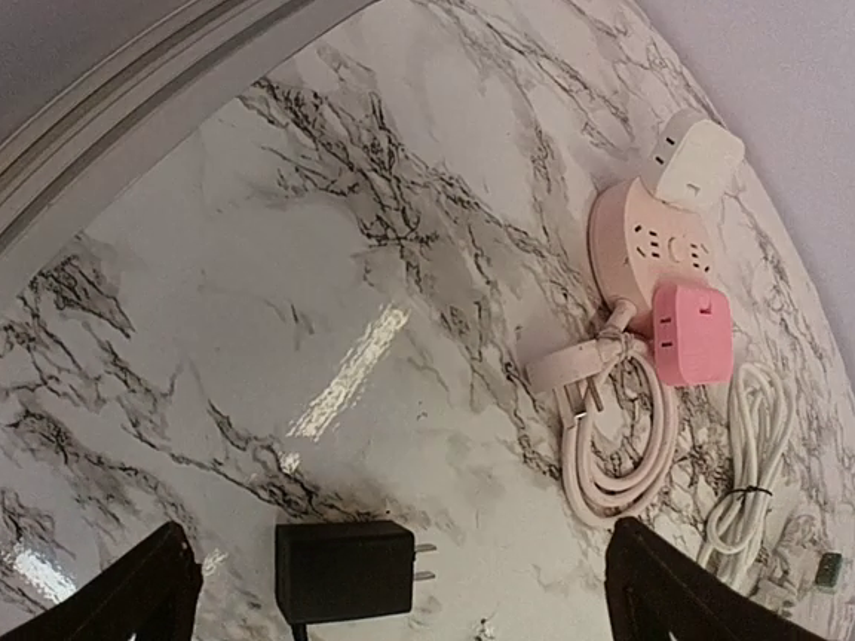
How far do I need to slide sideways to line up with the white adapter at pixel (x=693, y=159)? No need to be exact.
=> 17 cm to the right, more or less.
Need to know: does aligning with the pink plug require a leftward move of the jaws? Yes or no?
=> No
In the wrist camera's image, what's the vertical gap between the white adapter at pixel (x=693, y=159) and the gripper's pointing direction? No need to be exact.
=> Jog 6 cm up.
